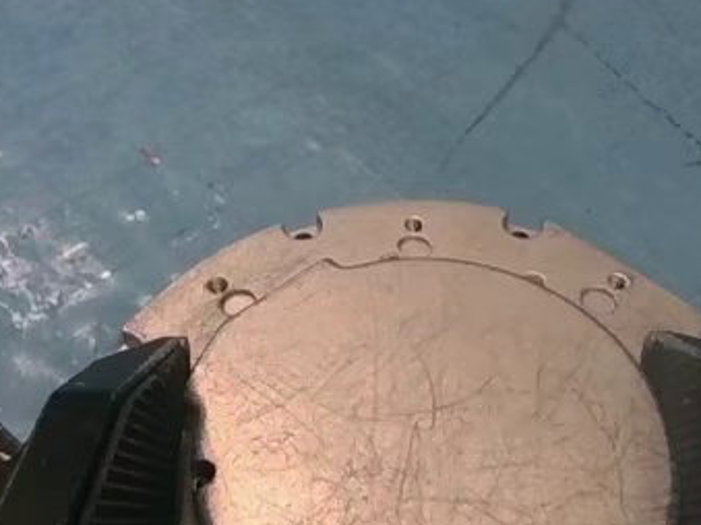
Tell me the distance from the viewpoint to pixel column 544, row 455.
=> That's 9.6 centimetres.
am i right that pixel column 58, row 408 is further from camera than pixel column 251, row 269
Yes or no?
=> no
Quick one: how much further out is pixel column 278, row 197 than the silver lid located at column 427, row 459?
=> Roughly 9.6 centimetres.
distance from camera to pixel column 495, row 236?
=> The camera is 12.5 centimetres from pixel column 495, row 236.
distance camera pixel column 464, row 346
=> 10.8 centimetres from the camera.
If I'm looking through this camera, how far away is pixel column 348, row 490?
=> I'd estimate 9.4 centimetres.
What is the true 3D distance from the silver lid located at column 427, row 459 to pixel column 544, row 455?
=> The distance is about 1.4 centimetres.
